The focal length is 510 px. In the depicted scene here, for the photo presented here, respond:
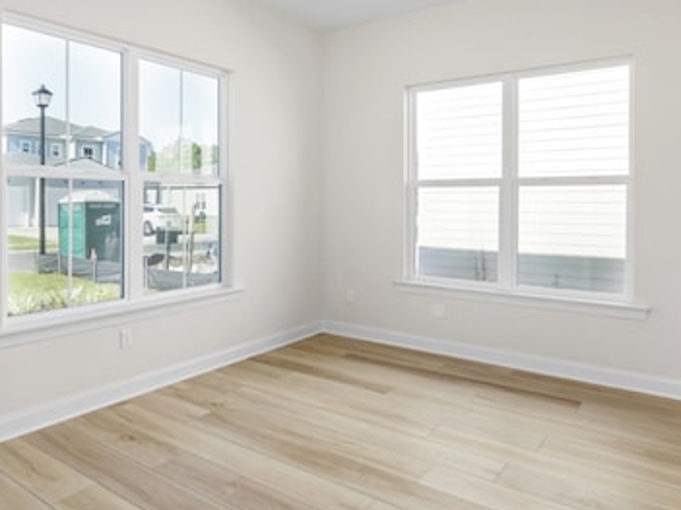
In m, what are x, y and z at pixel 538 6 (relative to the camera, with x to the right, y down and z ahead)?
(1.45, -1.84, 3.71)

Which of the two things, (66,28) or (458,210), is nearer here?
(66,28)

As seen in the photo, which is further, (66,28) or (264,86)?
(264,86)

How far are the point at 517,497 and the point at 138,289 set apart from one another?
8.39ft

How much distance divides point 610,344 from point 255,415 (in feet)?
8.09

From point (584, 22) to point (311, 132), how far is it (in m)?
2.37

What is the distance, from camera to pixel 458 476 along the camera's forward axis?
2.48 metres

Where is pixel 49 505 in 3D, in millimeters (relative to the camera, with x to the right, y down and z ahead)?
(-1222, 1037, 2150)

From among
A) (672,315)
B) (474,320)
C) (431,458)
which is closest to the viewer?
(431,458)

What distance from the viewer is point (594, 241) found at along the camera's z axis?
3.76m

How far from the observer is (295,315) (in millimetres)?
4748

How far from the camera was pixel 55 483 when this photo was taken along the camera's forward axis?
2.31m

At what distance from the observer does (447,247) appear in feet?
14.5

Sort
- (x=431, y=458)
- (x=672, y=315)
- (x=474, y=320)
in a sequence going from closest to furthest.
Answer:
(x=431, y=458) → (x=672, y=315) → (x=474, y=320)

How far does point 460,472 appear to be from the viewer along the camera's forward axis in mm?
2516

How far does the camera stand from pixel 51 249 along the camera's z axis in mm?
2952

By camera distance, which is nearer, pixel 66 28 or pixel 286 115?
pixel 66 28

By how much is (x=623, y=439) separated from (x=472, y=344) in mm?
1435

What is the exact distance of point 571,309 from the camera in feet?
12.4

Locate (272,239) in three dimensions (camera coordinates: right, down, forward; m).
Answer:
(-0.61, -0.15, 4.43)

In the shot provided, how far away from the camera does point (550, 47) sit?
3.70 m

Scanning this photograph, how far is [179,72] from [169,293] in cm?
163

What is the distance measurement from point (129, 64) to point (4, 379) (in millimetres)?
2035
